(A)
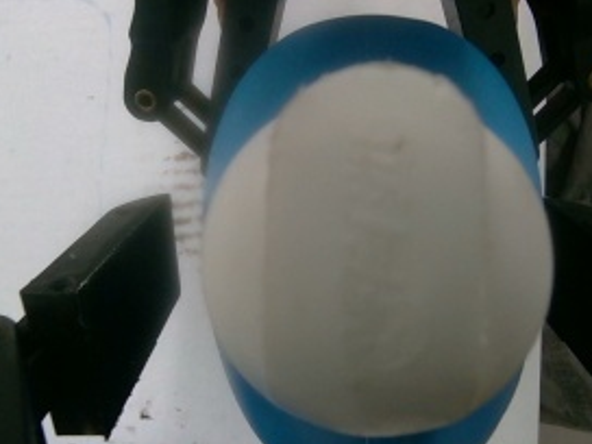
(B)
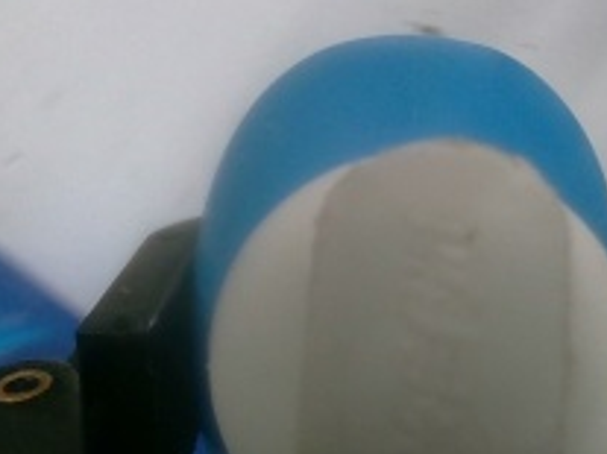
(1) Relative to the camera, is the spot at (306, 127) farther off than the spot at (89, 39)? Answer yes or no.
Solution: No.
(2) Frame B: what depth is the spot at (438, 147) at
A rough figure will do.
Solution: 7 centimeters.
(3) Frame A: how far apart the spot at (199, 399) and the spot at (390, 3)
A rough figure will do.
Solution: 30 centimeters.
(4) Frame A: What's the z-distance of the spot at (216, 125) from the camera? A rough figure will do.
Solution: 10 centimeters.
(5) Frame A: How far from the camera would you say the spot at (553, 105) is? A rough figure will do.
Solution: 9 centimeters.
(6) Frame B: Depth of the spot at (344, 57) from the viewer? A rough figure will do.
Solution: 9 centimeters.
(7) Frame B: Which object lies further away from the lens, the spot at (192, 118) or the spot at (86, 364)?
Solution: The spot at (192, 118).
